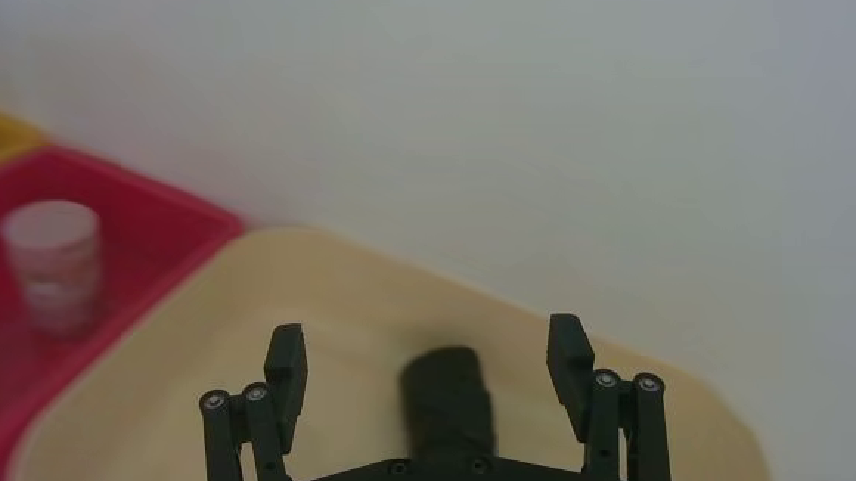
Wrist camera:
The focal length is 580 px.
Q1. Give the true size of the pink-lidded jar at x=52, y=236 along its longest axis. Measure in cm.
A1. 9 centimetres.

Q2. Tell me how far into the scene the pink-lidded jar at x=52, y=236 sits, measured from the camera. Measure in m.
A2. 0.34 metres.

